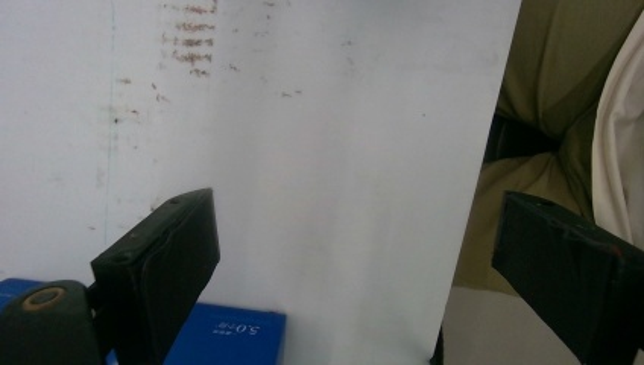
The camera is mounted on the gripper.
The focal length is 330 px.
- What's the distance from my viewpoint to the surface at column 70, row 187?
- 27.0 cm.
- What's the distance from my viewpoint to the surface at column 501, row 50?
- 24.9 cm.
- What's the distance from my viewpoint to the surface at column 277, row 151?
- 26.3 cm.
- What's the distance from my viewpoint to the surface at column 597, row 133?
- 31.8 cm.
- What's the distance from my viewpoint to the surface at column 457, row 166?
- 26.4 cm.
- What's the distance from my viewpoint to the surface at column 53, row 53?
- 25.2 cm.
